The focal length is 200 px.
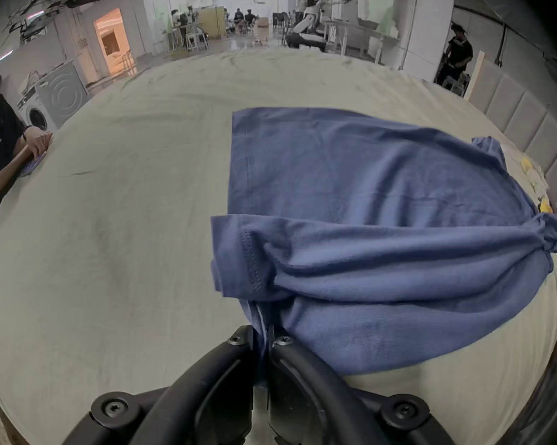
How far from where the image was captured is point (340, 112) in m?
0.238

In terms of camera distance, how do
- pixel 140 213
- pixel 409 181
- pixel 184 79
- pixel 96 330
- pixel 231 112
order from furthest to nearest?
pixel 184 79, pixel 231 112, pixel 409 181, pixel 140 213, pixel 96 330

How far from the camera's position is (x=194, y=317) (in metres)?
0.117

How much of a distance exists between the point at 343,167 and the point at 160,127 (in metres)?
0.263

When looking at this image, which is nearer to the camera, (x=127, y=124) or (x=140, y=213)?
(x=140, y=213)

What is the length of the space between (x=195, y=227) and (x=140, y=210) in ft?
0.217

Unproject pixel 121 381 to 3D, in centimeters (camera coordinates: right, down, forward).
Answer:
(-11.2, 11.3, 8.2)

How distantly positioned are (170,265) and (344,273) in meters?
0.127

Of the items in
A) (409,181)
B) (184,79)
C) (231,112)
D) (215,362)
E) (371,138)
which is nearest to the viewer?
(215,362)

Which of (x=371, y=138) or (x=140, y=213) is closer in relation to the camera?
(x=140, y=213)

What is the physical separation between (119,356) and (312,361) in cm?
13.9

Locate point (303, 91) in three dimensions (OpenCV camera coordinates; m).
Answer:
(0.051, -0.243, 0.324)

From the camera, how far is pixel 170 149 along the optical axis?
0.703 ft

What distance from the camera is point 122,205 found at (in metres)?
0.166

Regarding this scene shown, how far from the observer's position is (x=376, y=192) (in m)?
0.172

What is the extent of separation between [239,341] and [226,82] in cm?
46.0

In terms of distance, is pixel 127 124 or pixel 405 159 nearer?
pixel 405 159

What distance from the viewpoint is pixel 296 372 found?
0.205 feet

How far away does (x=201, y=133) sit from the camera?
232 mm

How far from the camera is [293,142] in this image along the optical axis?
0.681 feet

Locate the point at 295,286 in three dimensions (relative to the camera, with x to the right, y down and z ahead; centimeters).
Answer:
(1.1, 4.0, 12.1)

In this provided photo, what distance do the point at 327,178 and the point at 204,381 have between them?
177 mm

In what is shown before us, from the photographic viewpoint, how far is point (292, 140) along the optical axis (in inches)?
8.28
